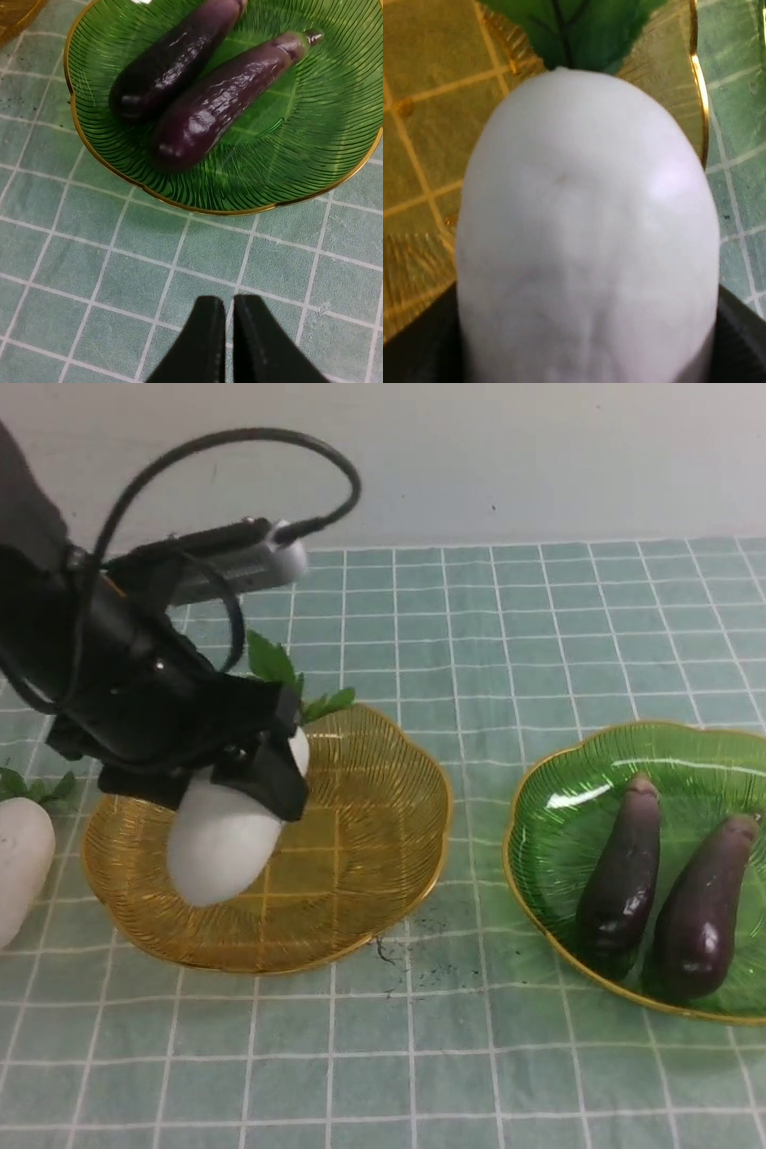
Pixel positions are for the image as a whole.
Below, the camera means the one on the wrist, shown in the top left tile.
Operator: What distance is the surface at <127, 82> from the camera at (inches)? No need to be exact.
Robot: 15 inches
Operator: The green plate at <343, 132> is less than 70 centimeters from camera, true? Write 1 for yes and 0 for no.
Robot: 1
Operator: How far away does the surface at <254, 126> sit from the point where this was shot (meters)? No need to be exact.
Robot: 0.40 meters
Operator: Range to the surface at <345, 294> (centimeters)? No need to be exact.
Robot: 34 centimeters
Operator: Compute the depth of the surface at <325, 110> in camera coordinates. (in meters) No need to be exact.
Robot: 0.39 meters
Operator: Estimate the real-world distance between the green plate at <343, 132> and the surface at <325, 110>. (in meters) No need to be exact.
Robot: 0.03 meters
